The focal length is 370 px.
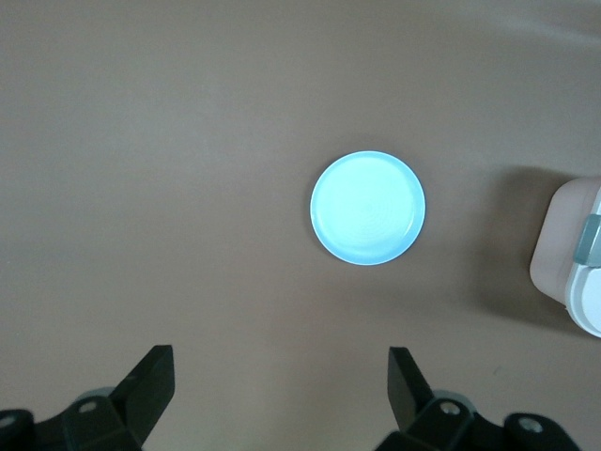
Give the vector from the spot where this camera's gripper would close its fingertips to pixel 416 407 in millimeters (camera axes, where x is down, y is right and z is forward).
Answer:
(-6, 46, -50)

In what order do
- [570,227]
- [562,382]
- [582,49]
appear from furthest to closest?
1. [562,382]
2. [582,49]
3. [570,227]

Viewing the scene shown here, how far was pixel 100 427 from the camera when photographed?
95mm

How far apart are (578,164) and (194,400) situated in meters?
0.777

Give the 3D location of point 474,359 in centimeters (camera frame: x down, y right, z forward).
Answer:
(22.8, 30.1, 63.6)

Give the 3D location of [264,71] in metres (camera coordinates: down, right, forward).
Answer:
(-0.257, -0.064, 0.591)

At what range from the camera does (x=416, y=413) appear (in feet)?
0.373

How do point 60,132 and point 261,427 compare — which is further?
point 261,427

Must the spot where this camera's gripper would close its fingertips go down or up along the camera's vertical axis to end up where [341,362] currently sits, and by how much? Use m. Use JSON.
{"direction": "down", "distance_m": 0.173}

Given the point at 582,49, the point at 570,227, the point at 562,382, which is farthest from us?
the point at 562,382

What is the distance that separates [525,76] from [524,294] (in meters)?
0.360

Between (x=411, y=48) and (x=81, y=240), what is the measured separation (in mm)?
644

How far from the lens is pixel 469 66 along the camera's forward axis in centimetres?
58.1

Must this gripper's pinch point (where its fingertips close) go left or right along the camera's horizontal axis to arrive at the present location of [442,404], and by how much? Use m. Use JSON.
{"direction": "right", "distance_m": 0.052}

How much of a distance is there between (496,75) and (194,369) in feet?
2.349

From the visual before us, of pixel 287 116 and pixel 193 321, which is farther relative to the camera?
pixel 193 321

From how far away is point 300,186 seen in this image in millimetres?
611

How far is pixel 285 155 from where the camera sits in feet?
1.988

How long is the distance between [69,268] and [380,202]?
0.556 meters

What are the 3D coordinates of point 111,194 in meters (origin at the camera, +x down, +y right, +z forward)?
(-0.059, -0.331, 0.622)

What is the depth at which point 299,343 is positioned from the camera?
0.643 m

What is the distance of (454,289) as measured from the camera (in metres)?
0.622

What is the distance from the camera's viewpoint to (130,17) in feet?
1.925

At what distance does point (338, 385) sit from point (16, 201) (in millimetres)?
652

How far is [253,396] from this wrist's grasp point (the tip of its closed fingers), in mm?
555

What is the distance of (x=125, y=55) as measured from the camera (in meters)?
0.595

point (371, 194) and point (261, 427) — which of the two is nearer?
point (371, 194)
